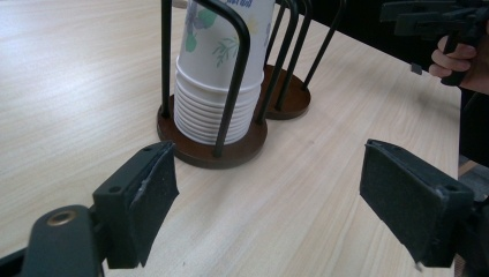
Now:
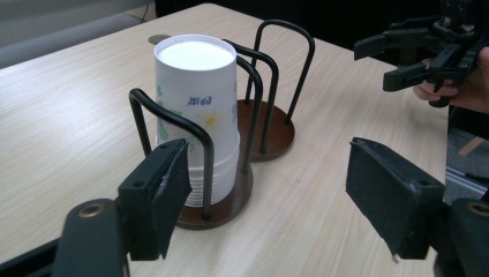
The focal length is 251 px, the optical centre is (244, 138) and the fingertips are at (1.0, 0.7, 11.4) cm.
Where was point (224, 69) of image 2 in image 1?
out of view
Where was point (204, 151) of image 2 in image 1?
[236, 62]
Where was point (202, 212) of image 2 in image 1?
[213, 150]
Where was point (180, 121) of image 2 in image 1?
[224, 8]
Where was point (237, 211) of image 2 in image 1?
[248, 157]
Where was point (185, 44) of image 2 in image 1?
out of view
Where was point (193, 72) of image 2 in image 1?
out of view
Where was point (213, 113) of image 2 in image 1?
[250, 21]
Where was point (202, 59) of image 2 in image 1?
out of view
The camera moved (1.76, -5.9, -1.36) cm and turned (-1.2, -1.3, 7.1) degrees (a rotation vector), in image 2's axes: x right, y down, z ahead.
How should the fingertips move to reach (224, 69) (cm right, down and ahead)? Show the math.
In image 1: out of view, so can't triangulate
Depth by eye: about 15.7 cm
Right of the camera = (x - centre x) * depth / focal length = (224 - 244) * 15.7 / 251 = -1.3 cm
Down from the camera = (y - centre y) * depth / focal length = (69 - 138) * 15.7 / 251 = -4.3 cm
From the fingertips = (right, down, depth) - fingertips = (-1.3, -4.3, 15.7) - (1.0, 0.7, 11.4) = (-2.3, -5.0, 4.3) cm
Between the fingers? no
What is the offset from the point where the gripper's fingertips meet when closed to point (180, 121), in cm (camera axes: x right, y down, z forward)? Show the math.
In image 1: (224, 8)
Lens distortion: small
With the camera's turn undone = (224, 8) rotated by (1.2, 1.3, -7.1) degrees = (213, 5)
Parallax in y = 5 - 121 = -116 px
Pixels from centre = 5 - 138 = -133 px
Depth = (focal length * move down - pixels from centre * move ahead) / parallax = (251 * (-5.9) - (-133) * (-1.36)) / (-116) = (-1480.9 - 180.88) / (-116) = -1661.78 / (-116) = 14.3 cm
Right of the camera = (x - centre x) * depth / focal length = (180 - 244) * 14.3 / 251 = -3.6 cm
Down from the camera = (y - centre y) * depth / focal length = (121 - 138) * 14.3 / 251 = -1.0 cm
From the fingertips = (right, down, depth) - fingertips = (-3.6, -1.0, 14.3) - (1.0, 0.7, 11.4) = (-4.6, -1.7, 2.9) cm
Between the fingers? no
